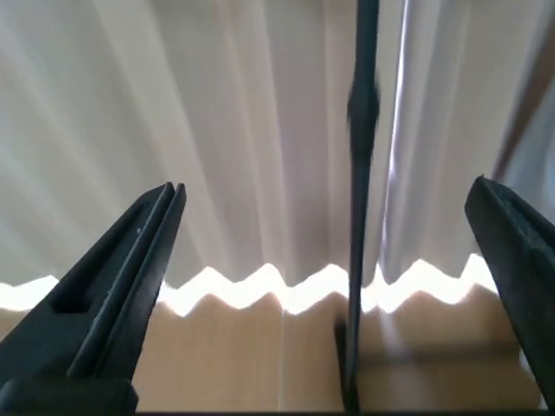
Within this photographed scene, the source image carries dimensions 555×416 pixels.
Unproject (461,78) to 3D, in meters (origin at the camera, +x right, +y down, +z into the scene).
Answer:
(0.284, -0.201, 0.583)

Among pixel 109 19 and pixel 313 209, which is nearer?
pixel 109 19

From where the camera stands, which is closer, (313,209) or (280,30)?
(280,30)

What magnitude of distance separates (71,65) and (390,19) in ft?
1.628

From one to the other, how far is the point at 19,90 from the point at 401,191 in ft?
2.317

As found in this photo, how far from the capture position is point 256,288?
1.081m

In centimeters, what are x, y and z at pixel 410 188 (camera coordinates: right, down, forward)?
(26.6, -4.0, 75.8)

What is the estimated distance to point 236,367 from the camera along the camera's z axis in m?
1.015

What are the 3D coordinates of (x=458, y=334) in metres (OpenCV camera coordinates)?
(0.469, 0.327, 0.970)

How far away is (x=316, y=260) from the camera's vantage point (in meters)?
0.973

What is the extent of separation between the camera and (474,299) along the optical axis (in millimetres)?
1019

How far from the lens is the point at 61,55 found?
2.007 ft

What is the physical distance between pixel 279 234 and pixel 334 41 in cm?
45.7

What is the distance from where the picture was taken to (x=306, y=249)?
0.943 metres

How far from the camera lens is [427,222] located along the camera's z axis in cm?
83.2

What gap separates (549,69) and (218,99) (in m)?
0.520

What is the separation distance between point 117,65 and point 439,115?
0.527m

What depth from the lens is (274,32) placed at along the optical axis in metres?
0.568

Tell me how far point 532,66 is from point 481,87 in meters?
0.074

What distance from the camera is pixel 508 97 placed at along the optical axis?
591mm

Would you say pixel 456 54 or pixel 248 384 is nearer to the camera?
pixel 456 54
